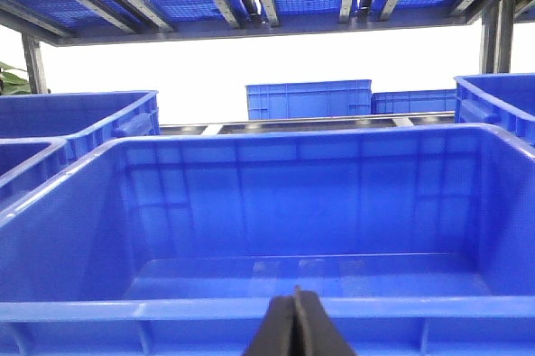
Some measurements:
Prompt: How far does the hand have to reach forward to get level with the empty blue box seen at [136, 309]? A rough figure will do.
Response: 8 cm

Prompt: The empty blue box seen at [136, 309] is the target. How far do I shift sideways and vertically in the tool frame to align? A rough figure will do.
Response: left by 7 cm and down by 5 cm

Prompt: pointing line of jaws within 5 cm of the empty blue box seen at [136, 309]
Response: no

